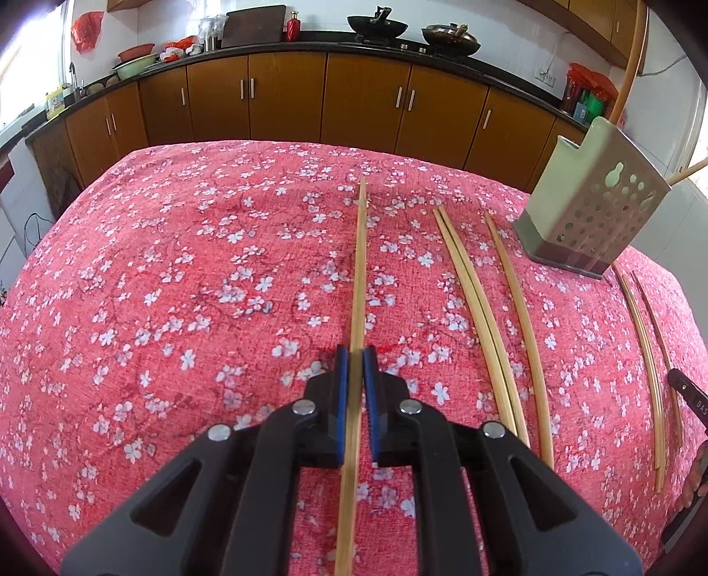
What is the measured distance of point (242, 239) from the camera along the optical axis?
174 millimetres

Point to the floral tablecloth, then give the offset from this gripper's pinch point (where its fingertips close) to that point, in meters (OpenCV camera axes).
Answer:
[176, 288], offset (-0.107, -0.035, 0.011)

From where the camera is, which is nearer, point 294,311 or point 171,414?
point 171,414

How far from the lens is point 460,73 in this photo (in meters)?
0.89

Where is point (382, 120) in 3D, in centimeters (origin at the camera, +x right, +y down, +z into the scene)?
(14.5, -82.0, 113.6)

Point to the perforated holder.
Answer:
[593, 208]

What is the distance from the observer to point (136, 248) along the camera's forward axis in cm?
15.6

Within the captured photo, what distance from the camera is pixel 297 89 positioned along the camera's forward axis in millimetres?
1027

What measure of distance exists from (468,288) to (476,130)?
4.399ft

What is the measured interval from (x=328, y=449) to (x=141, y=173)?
1.118 feet

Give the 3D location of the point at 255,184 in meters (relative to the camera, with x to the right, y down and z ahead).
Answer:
(-0.087, -0.093, 0.218)

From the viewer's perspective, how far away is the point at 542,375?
129 mm

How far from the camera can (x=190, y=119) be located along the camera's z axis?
3.652 ft

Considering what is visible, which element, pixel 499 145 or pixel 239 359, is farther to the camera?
pixel 499 145

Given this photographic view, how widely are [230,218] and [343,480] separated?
185 mm

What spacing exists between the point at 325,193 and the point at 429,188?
0.335 ft

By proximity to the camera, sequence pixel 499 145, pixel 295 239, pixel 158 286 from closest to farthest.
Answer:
1. pixel 158 286
2. pixel 295 239
3. pixel 499 145

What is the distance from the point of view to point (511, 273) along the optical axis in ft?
0.60

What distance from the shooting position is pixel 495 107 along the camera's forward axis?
0.97m

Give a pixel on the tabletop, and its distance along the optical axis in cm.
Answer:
(176, 265), 15.2 cm
